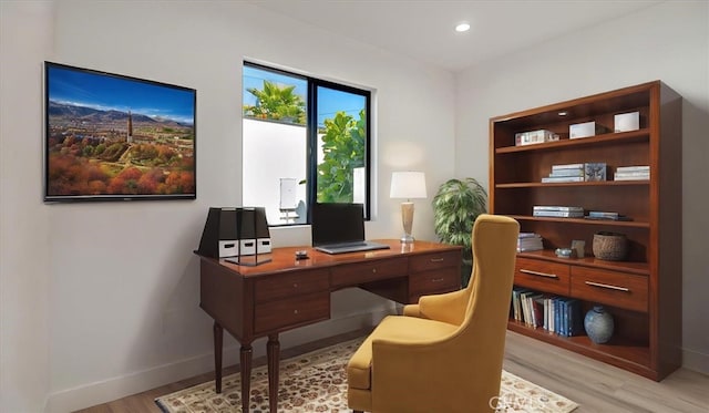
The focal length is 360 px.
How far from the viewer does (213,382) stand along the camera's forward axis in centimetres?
226

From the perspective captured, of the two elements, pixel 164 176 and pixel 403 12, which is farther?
pixel 403 12

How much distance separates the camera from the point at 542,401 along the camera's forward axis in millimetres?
2055

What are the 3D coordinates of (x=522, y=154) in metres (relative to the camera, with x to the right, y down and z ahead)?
(1.65, -0.51, 3.49)

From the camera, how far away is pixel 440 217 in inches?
144

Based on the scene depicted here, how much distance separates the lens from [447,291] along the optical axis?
2.77m

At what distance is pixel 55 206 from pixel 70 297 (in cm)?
51

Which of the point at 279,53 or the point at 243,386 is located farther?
the point at 279,53

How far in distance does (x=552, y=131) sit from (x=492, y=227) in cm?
235

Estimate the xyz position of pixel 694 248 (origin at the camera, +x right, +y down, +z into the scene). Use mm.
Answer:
(2381, 295, 2496)

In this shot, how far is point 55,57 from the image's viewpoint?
1.90 m

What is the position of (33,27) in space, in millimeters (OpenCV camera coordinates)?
(-1357, -759, 1506)

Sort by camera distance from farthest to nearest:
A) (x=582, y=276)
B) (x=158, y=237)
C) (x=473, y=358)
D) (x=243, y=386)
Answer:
(x=582, y=276)
(x=158, y=237)
(x=243, y=386)
(x=473, y=358)

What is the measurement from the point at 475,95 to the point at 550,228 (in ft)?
5.25

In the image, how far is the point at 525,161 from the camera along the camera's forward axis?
347 cm

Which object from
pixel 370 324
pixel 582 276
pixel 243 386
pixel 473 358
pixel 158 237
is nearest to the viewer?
pixel 473 358

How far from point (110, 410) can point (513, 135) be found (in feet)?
12.4

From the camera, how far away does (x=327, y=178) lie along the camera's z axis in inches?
125

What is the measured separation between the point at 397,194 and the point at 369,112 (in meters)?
0.89

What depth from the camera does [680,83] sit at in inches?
100

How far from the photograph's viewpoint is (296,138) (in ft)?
9.85

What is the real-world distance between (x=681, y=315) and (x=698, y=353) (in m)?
0.26

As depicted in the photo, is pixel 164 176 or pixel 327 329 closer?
pixel 164 176
